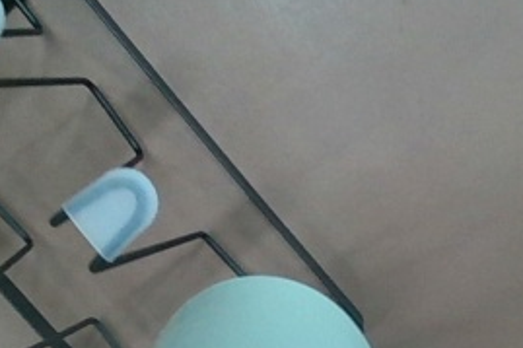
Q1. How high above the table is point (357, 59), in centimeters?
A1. Measured up from the table, point (357, 59) is at 0 centimetres.

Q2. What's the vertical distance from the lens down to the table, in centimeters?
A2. The lens's height over the table is 36 centimetres.

